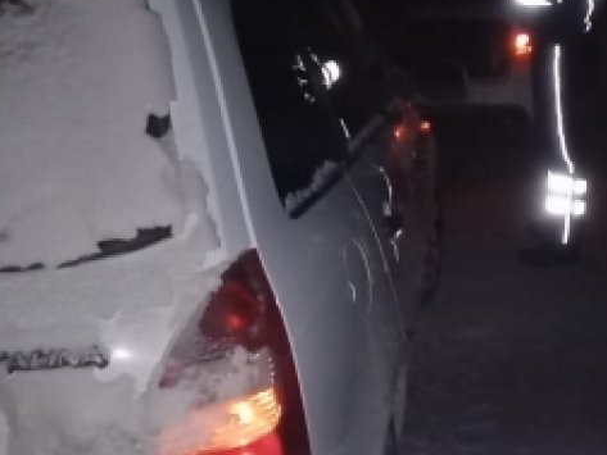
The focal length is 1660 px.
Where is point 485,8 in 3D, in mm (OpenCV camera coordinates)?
(1257, -1516, 11451)

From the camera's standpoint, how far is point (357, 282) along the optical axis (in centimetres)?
416

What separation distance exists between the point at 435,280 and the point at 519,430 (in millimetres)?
1524

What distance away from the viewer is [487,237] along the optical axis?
32.7 ft

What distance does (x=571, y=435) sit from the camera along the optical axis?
6391 mm

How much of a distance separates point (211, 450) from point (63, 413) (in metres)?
0.30

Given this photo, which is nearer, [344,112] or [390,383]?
[390,383]

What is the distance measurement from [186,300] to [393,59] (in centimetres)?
362

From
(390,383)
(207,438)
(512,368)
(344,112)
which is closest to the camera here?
(207,438)

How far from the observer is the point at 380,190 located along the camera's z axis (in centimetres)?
519

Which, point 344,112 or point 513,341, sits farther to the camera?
point 513,341

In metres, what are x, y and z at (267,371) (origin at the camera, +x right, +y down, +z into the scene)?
(-0.07, 0.29, 3.38)

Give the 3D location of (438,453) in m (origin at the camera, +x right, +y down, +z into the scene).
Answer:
(0.51, 0.85, 6.21)

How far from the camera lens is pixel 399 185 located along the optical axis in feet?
19.0

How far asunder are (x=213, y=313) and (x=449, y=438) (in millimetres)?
3202

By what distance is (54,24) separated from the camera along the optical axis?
3486 mm

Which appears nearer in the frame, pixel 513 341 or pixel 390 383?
pixel 390 383

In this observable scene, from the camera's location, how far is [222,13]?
3806mm

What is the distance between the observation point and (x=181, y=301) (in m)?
3.28

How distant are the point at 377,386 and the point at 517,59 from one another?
738cm

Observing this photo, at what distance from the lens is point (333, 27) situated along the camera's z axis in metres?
5.63

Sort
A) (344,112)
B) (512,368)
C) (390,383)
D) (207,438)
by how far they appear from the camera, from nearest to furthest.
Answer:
(207,438), (390,383), (344,112), (512,368)

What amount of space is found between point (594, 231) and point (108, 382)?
287 inches
